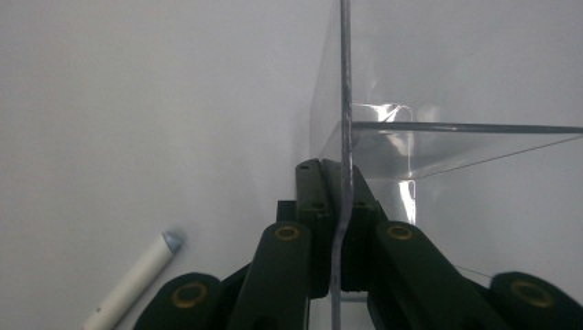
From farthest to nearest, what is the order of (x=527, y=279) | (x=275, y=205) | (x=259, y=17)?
(x=259, y=17)
(x=275, y=205)
(x=527, y=279)

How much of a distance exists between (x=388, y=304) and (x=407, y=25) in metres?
0.189

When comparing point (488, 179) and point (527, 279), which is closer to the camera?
point (527, 279)

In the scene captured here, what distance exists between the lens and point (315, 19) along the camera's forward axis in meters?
0.194

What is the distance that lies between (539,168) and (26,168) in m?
0.305

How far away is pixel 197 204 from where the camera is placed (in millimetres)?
169

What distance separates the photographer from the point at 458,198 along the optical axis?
0.179 meters

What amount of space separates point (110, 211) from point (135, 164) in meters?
0.029

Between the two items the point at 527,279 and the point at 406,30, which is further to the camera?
the point at 406,30

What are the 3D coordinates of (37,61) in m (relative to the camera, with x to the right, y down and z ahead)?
(-0.151, -0.062, 0.177)

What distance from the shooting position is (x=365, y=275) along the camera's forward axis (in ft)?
0.256

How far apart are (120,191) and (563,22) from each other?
30.8 centimetres

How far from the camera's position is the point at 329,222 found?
0.248ft

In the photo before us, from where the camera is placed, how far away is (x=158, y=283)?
160 mm

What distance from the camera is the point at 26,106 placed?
17.2 centimetres

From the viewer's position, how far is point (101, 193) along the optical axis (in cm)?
16.6

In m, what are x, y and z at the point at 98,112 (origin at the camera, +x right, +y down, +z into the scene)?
(-0.113, -0.031, 0.174)
